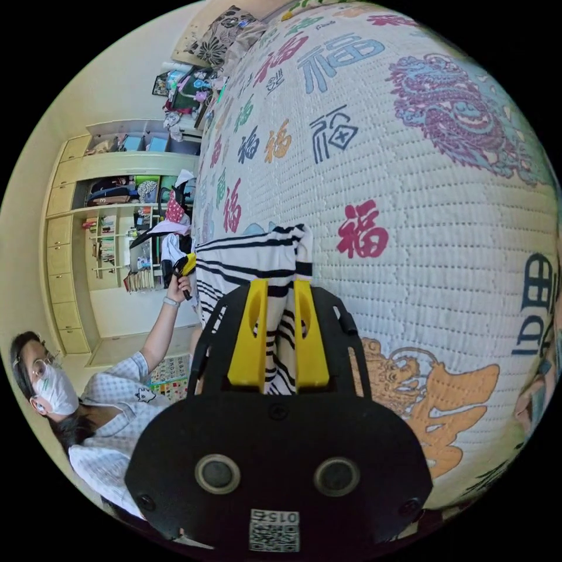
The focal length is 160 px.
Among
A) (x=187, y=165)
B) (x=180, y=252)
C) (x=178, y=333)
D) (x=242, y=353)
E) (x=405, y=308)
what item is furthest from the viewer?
(x=178, y=333)

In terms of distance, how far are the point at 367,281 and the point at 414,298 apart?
0.144 feet

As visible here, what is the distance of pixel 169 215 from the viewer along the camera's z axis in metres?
1.25

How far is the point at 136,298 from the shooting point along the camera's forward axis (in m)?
2.40

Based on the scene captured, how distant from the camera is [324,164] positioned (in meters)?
0.15

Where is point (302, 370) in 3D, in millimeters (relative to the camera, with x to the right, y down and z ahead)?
(10, 35, 63)

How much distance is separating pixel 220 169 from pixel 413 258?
58.3 centimetres

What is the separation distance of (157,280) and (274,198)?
2975 millimetres

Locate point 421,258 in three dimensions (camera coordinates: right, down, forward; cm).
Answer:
(10.9, -2.1, 9.6)

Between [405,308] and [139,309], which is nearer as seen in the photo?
[405,308]

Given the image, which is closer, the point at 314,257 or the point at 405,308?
the point at 405,308

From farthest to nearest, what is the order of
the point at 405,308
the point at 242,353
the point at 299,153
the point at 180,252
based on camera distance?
the point at 180,252 > the point at 299,153 > the point at 405,308 > the point at 242,353

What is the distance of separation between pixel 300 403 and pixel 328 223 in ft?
0.54

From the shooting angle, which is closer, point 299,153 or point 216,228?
point 299,153

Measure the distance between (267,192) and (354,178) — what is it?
154 millimetres

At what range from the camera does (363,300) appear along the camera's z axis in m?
0.14

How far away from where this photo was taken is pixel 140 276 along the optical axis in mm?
2040

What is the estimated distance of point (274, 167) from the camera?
0.730 ft

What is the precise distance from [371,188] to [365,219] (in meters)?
0.03

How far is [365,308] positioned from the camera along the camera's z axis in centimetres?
14.0

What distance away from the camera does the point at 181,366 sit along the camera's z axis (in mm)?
1820

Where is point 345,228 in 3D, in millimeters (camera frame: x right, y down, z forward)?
(66, -56, 148)

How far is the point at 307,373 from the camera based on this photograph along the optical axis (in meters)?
0.06
